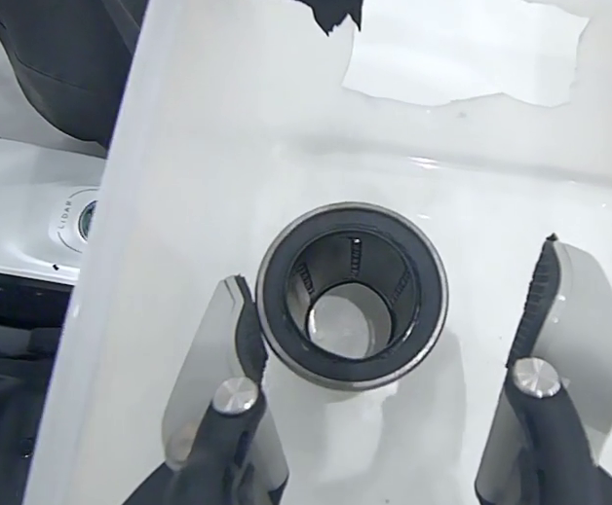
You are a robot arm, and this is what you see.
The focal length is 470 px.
> depth from camera for the black-rimmed linear bearing located at (353,311)
~187 mm
> depth from camera for the surface at (600,112)
~155 mm
> depth from camera for the surface at (379,484)
~173 mm
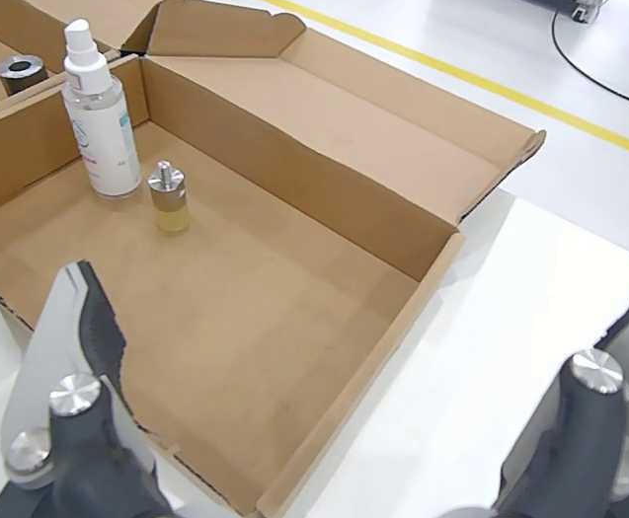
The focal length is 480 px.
> depth from camera for the bottle located at (99,122)
~344 mm
> depth from camera for the surface at (611,292)
~395 mm
> depth from camera for the surface at (456,126)
~515 mm
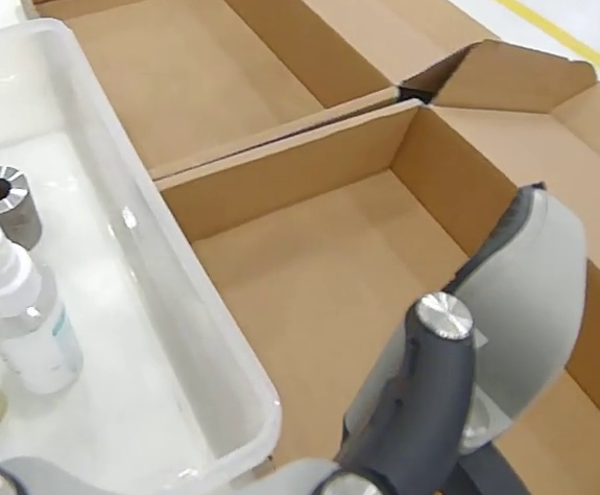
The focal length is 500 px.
> depth from camera for the surface at (321,193)
~391 mm
> depth from camera for the surface at (240,347)
~215 mm
> depth from camera for the surface at (197,206)
~317 mm
